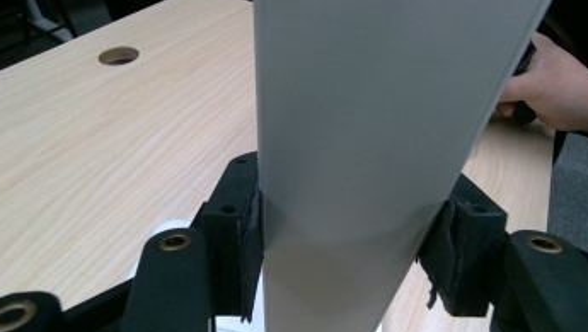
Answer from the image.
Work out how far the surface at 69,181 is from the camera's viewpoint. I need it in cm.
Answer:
approx. 32.7 cm
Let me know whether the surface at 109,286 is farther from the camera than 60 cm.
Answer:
no
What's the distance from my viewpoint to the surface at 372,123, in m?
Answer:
approx. 0.068 m
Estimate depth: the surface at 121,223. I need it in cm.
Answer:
approx. 29.8 cm
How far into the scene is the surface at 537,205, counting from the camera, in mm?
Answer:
approx. 327 mm
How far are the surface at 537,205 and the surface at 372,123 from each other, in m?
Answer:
approx. 0.334 m
